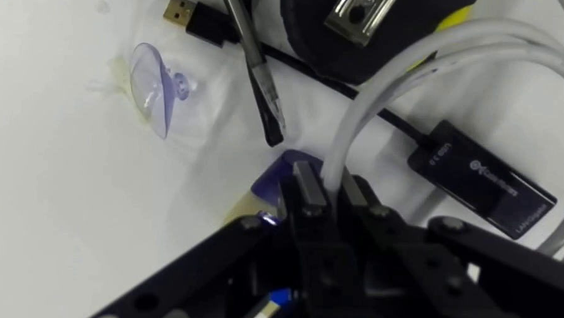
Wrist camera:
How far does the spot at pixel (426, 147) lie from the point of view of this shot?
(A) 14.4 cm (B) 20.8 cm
(B) 20.8 cm
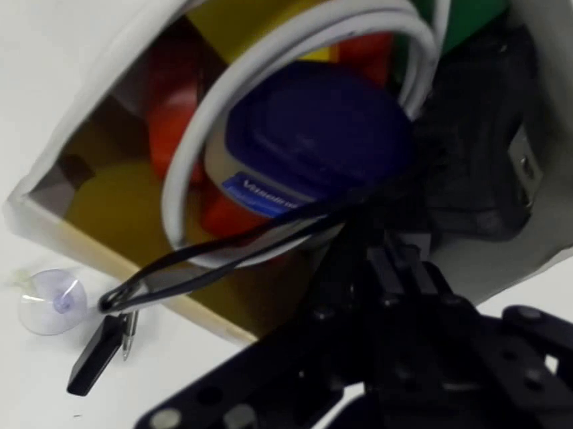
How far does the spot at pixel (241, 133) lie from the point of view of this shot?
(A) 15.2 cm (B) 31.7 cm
(A) 15.2 cm
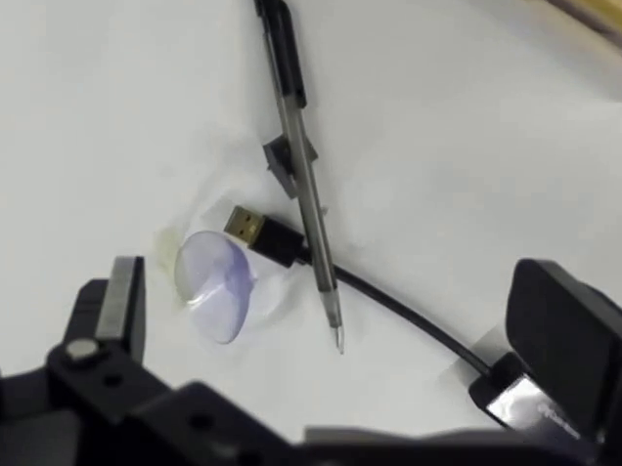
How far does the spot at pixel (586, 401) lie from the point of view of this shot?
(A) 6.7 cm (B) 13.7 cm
(B) 13.7 cm
